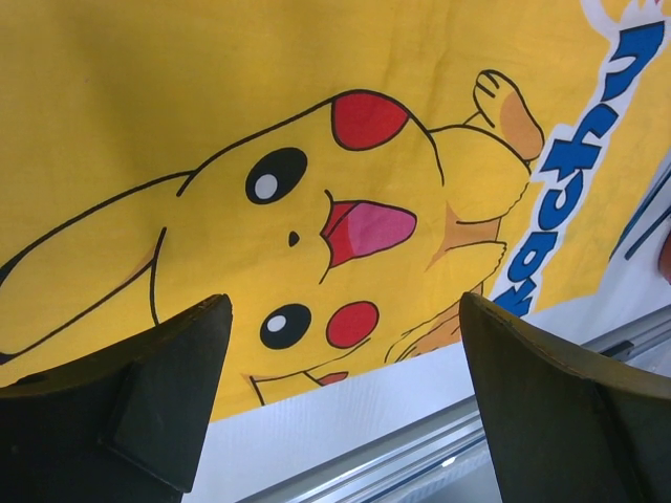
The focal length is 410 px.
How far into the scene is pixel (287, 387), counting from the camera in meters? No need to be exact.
0.24 meters
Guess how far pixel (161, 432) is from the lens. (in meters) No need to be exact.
0.10 meters
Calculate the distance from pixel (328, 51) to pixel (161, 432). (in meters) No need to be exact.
0.14 meters
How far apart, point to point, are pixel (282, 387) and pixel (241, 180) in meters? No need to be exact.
0.13 meters
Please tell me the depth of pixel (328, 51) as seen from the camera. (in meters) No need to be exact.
0.15 meters
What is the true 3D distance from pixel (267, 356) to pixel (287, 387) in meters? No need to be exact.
0.03 meters
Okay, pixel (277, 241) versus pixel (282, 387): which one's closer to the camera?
pixel (277, 241)
